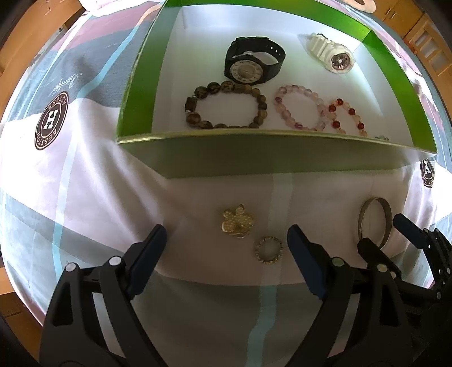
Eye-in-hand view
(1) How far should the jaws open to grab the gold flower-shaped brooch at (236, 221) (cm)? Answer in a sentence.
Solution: Side to side, the width of the gold flower-shaped brooch at (236, 221) is about 2.1 cm.
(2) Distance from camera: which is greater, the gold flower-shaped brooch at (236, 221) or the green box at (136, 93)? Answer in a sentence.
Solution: Of the pair the gold flower-shaped brooch at (236, 221) and the green box at (136, 93), the one farther out is the gold flower-shaped brooch.
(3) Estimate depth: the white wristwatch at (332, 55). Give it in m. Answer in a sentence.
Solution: Seen from the camera, the white wristwatch at (332, 55) lies at a depth of 0.135 m.
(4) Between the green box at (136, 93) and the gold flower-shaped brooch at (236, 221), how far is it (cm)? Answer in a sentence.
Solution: The estimated distance from the green box at (136, 93) to the gold flower-shaped brooch at (236, 221) is 9.8 cm.
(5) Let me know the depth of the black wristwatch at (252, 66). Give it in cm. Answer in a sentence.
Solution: The camera sees the black wristwatch at (252, 66) at a depth of 12.3 cm.
